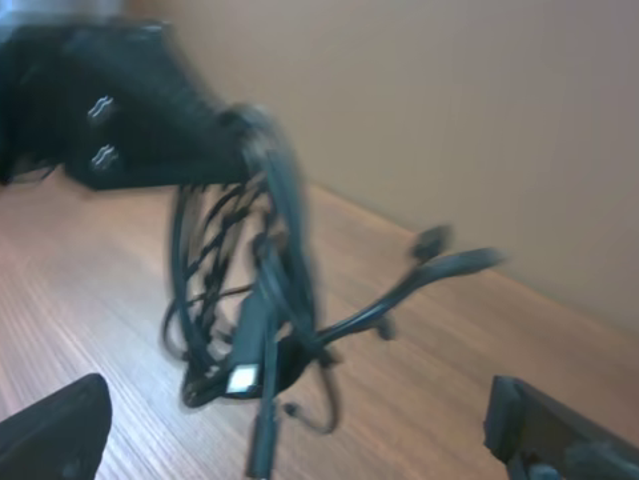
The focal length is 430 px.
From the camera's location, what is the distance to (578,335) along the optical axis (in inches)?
23.28

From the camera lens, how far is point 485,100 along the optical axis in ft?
2.034

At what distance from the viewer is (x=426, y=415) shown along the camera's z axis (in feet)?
1.512

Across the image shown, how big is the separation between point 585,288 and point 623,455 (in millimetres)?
664

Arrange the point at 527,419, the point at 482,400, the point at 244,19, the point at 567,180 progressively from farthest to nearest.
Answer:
the point at 244,19 → the point at 567,180 → the point at 482,400 → the point at 527,419

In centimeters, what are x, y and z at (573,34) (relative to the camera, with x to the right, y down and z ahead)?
(30.6, -24.9, 52.6)

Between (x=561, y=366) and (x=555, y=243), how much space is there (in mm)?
182

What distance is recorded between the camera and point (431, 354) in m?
0.534

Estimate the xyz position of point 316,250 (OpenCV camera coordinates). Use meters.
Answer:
(-0.006, 0.016, 0.688)

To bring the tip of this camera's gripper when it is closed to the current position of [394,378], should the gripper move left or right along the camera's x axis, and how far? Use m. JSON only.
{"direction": "right", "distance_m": 0.089}

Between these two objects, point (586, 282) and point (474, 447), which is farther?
point (586, 282)

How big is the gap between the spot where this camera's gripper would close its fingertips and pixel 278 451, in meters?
0.357

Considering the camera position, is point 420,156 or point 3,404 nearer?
point 3,404

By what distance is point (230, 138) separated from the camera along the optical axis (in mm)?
170

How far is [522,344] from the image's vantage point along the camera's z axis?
1.854 ft

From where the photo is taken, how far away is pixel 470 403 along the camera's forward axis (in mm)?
480

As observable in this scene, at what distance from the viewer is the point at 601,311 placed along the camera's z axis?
629 millimetres

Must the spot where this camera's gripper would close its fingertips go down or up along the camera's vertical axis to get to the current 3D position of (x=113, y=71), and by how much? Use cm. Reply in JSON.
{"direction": "up", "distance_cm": 9.8}

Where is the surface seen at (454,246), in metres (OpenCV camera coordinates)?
(0.229, 0.010, 0.740)

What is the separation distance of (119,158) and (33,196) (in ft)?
2.272

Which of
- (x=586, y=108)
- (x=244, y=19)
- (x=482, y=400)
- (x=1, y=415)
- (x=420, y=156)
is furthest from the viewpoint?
(x=244, y=19)

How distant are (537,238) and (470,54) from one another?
283mm

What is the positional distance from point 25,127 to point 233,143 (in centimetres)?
8.6

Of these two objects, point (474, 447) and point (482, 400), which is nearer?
point (474, 447)

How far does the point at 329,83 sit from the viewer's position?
0.774m

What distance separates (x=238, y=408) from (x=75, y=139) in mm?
344

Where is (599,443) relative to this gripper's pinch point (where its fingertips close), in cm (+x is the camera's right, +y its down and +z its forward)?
(4.5, -0.4, -2.9)
